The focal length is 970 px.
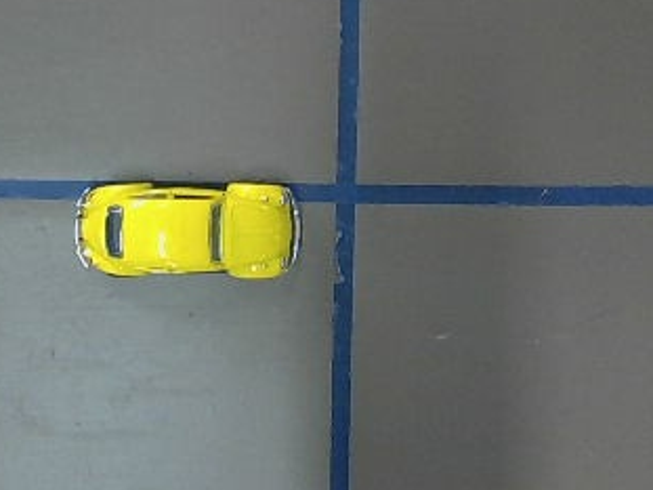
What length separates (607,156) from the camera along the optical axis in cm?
51.4

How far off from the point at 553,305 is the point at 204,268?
183 millimetres

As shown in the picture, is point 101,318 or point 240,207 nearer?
point 240,207

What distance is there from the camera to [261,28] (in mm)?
494

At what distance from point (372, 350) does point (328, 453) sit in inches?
2.34

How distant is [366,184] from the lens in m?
0.507

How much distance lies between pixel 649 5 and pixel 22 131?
0.327 metres

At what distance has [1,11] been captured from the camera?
0.483 m

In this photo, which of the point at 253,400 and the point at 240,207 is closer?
the point at 240,207

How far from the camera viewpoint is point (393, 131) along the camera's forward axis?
0.505m

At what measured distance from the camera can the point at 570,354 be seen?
52.3 centimetres

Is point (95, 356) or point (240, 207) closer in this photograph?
point (240, 207)

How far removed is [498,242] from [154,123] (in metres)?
0.188

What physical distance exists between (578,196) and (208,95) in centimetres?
19.6

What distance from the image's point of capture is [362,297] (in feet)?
1.683

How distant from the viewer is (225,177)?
1.646 feet

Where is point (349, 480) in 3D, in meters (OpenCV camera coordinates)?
(0.011, 0.124, 0.522)

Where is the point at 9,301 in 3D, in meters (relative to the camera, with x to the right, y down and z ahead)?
(-0.167, 0.030, 0.500)

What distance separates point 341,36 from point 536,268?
0.511ft

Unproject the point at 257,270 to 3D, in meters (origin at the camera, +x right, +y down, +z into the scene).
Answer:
(-0.034, 0.012, 0.482)

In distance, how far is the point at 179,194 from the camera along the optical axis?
0.475 m
